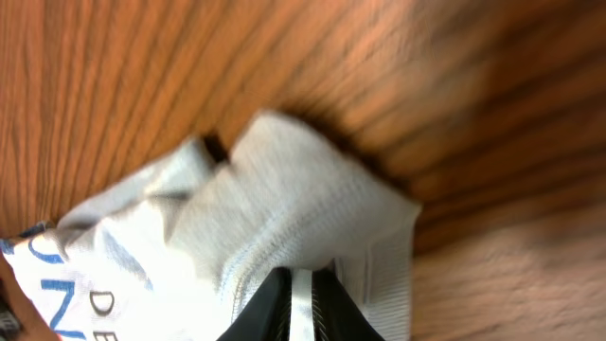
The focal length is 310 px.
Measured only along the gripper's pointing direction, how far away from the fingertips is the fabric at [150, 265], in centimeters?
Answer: 3.1
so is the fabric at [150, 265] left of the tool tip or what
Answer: Yep.
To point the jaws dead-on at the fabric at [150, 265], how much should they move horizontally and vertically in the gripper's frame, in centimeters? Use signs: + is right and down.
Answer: (-6.5, 2.2)
